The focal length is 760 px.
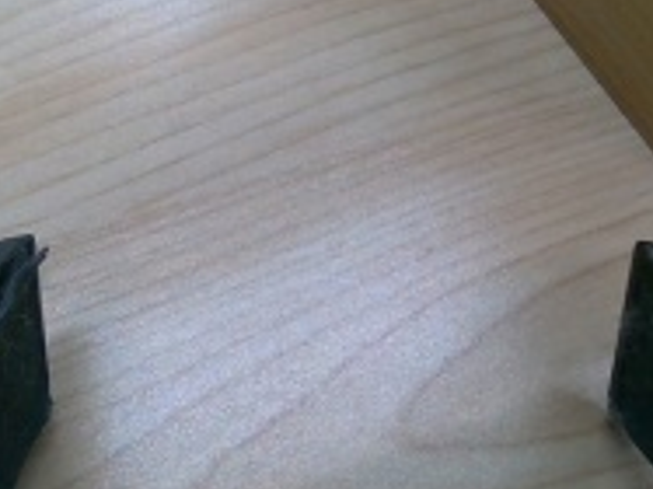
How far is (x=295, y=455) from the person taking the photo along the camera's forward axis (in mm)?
99

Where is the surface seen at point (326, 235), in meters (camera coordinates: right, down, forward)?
(0.000, -0.001, 0.116)

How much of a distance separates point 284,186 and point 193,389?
0.117 ft

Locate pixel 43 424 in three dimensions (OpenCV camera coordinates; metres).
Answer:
(-0.037, 0.024, 0.095)

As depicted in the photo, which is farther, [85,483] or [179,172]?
[179,172]

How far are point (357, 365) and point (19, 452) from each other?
0.05 m

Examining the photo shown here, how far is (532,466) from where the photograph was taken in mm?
101

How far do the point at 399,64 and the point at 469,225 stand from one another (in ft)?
0.11

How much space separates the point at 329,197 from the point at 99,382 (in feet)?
0.15

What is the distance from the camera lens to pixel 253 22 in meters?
0.14

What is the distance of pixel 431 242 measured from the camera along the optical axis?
4.60 inches

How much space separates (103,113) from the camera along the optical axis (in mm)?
123

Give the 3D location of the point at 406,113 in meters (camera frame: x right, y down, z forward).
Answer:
(0.013, -0.022, 0.129)

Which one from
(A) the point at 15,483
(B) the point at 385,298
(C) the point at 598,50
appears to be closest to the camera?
(A) the point at 15,483

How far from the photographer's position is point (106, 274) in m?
0.11

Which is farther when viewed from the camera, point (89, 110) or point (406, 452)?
point (89, 110)

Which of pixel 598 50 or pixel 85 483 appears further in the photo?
pixel 598 50

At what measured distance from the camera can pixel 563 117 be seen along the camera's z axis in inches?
5.18

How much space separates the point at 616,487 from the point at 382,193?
53 mm

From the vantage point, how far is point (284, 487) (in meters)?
0.10

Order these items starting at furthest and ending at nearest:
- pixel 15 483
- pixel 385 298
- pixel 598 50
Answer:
pixel 598 50
pixel 385 298
pixel 15 483

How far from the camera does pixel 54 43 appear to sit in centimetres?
12.9

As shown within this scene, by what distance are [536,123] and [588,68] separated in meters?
0.02
